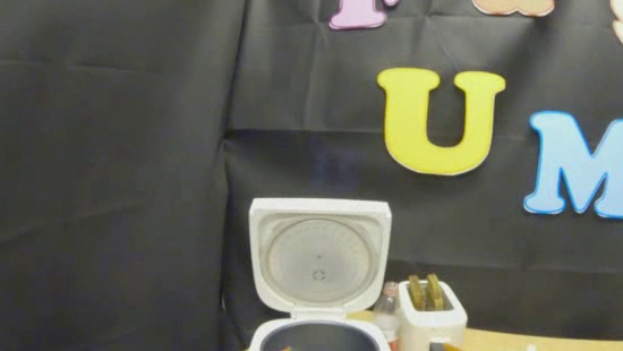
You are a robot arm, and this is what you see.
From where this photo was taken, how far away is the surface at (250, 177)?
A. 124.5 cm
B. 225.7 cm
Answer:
A.
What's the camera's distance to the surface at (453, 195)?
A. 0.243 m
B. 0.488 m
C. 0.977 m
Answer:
C.
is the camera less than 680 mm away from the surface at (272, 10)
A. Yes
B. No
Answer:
B.
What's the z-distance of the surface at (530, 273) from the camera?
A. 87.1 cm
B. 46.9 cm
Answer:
A.
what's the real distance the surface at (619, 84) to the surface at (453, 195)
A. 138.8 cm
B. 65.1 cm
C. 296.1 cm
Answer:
B.
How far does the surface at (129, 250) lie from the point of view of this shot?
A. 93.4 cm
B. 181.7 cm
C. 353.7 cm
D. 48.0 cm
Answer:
A.
